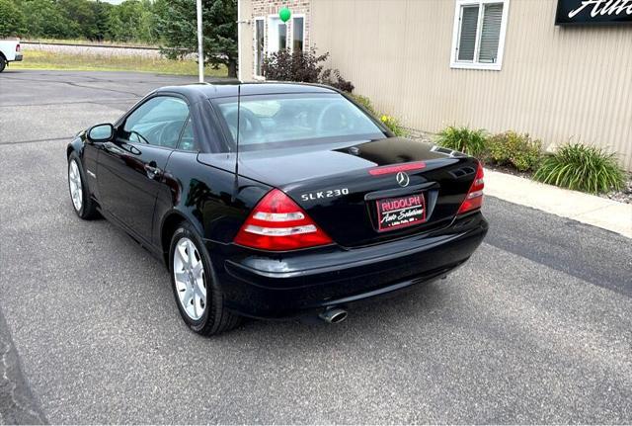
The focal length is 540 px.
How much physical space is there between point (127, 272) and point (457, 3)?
8443 millimetres

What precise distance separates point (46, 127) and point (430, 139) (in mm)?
8056

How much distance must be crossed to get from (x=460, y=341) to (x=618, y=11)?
21.4 feet

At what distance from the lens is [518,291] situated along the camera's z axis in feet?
13.6

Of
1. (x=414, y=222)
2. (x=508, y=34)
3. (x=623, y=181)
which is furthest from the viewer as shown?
(x=508, y=34)

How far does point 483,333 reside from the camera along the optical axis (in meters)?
3.47

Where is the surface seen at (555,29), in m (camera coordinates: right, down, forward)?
(3.84, -2.94, 8.64)

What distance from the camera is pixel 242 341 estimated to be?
3322 millimetres

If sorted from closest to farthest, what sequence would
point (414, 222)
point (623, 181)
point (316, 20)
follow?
point (414, 222), point (623, 181), point (316, 20)

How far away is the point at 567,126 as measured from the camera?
8.63m

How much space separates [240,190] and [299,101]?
4.33ft

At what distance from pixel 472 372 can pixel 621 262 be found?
253cm

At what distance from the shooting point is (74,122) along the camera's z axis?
12367mm

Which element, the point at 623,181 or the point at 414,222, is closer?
the point at 414,222

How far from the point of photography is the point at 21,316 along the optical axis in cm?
359

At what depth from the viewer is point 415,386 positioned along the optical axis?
9.47 ft

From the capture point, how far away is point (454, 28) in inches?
406

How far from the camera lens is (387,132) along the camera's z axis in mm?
4160

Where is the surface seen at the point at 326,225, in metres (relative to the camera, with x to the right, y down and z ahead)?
(0.06, 0.07, 2.87)

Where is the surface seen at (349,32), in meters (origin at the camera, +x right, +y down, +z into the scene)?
(0.81, -4.44, 13.27)

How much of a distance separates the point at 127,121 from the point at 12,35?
74.0 m

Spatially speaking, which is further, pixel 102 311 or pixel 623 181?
pixel 623 181

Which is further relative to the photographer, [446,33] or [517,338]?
[446,33]
